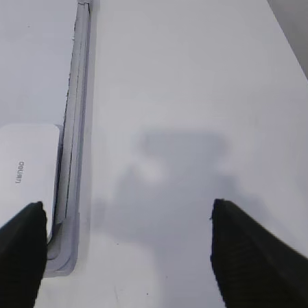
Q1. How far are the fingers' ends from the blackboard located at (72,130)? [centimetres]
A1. 27.0

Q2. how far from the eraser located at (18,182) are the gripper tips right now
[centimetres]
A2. 21.4

